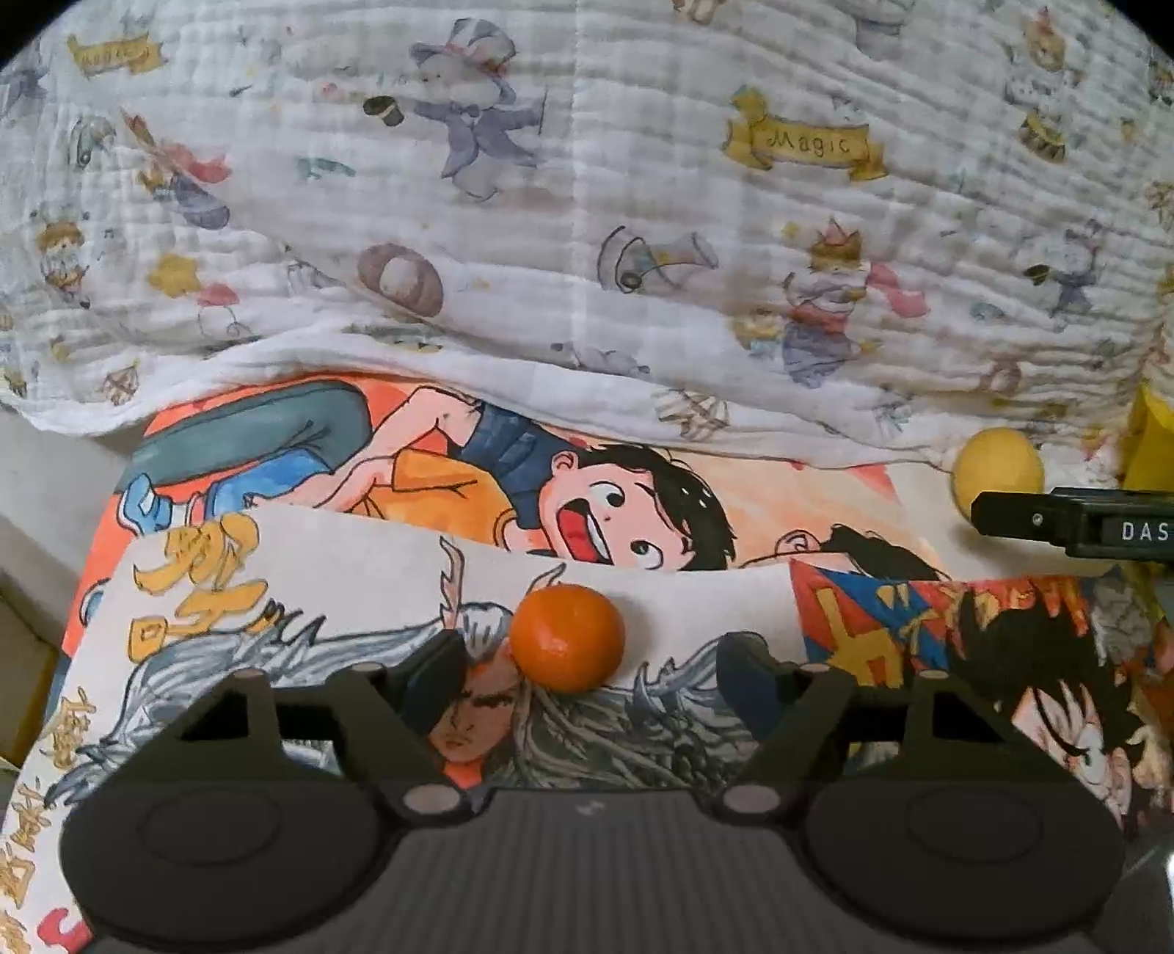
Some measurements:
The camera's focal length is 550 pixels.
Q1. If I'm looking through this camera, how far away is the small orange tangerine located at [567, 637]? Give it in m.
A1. 0.150

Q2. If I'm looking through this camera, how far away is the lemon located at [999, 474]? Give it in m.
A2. 0.226

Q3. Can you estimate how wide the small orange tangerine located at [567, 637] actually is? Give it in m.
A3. 0.033

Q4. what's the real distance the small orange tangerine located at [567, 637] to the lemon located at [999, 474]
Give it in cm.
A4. 23.9

